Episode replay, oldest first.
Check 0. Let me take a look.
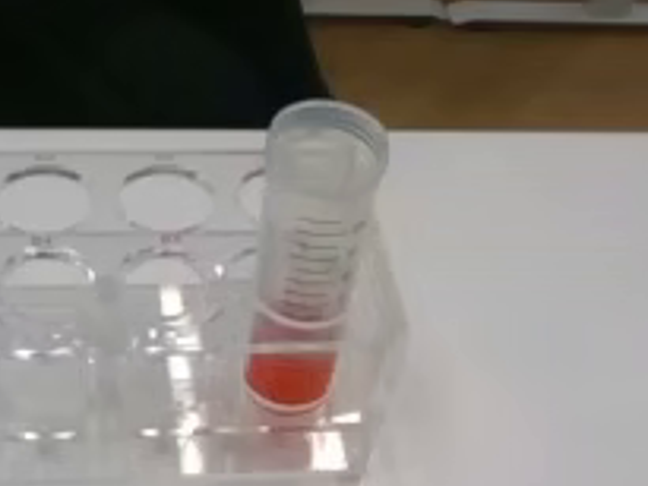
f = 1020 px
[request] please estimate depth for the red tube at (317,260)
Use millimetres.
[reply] 263 mm
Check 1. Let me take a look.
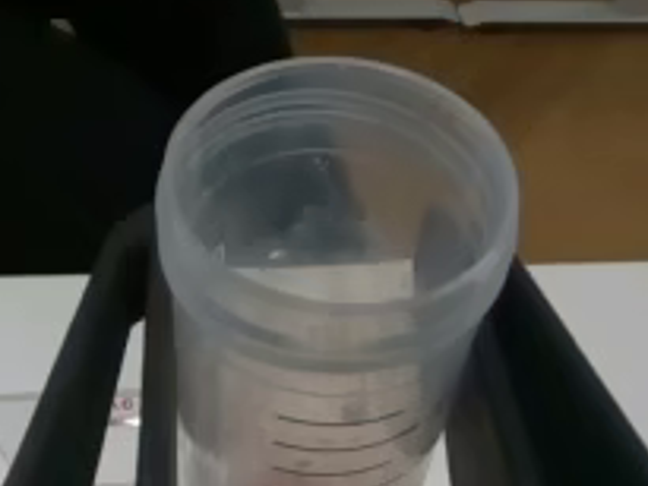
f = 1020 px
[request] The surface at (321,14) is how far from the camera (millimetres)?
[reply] 1666 mm
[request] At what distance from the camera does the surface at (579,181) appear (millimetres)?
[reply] 1493 mm
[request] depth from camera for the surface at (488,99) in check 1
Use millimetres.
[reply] 1599 mm
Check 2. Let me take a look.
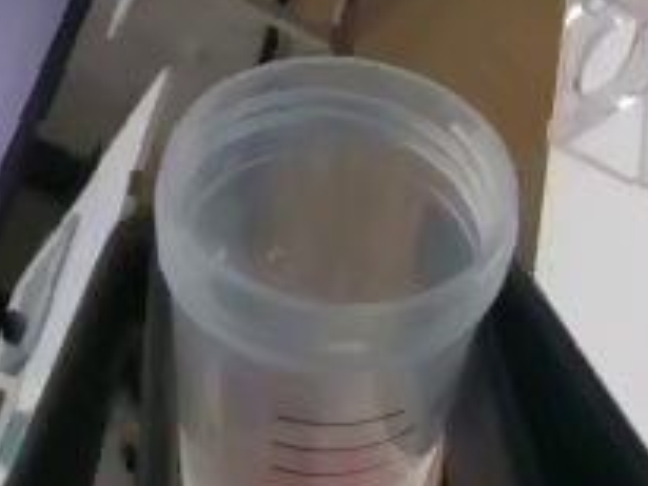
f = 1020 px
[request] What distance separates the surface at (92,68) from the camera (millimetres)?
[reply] 3632 mm
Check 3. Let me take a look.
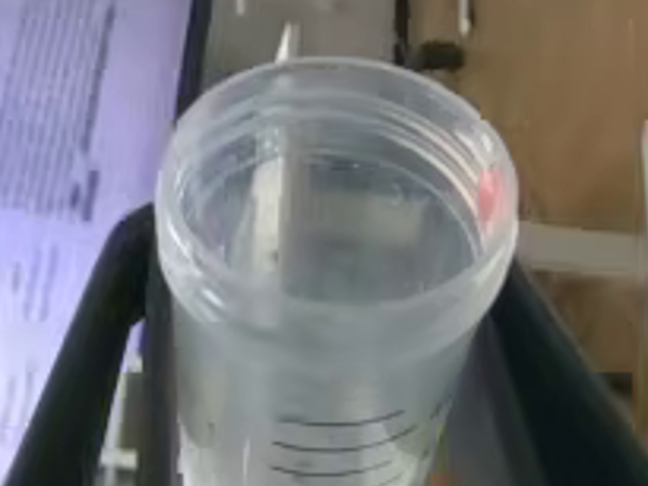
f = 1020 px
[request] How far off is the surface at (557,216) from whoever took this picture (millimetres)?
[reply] 2298 mm
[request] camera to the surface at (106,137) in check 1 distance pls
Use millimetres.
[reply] 605 mm
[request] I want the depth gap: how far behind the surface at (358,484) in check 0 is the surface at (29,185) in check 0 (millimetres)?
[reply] 70 mm
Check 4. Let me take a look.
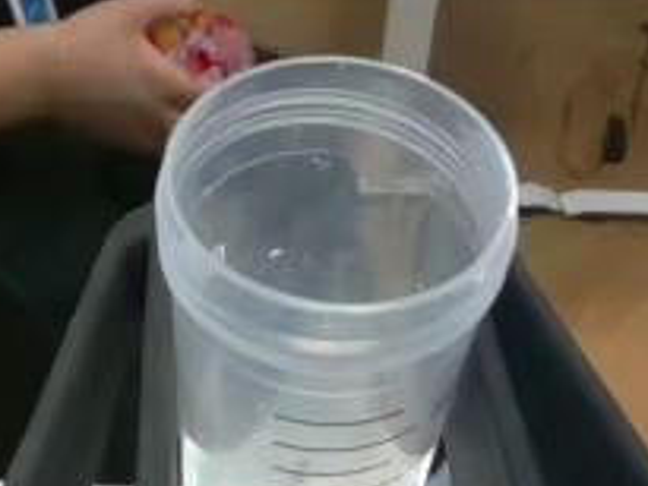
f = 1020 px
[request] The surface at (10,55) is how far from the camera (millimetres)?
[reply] 676 mm
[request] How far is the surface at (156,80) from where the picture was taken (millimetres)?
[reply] 712 mm
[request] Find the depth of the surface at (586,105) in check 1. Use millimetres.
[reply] 1624 mm
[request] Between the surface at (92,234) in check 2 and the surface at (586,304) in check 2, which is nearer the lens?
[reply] The surface at (586,304) in check 2
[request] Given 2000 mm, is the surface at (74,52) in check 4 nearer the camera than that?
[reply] Yes
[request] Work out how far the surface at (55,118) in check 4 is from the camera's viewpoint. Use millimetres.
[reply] 713 mm
